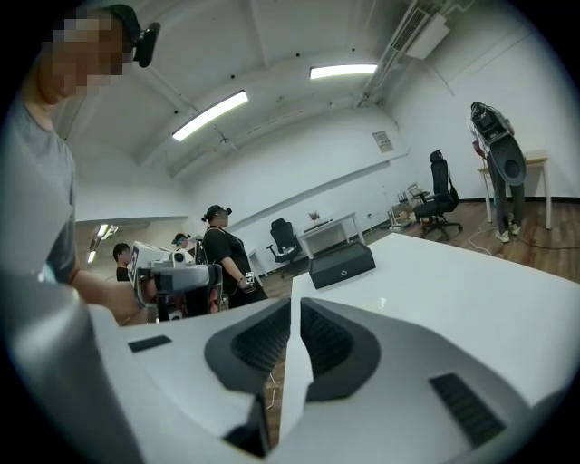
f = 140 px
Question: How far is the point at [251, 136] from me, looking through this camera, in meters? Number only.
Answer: 2.48

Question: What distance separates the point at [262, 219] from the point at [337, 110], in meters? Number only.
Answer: 3.10

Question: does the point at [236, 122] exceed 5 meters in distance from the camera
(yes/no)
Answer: No.

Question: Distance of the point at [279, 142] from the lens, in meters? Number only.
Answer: 2.63

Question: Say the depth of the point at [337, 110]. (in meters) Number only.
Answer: 2.48

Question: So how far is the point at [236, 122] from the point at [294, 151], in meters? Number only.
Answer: 1.31

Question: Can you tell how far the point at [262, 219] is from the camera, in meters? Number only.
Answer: 2.89

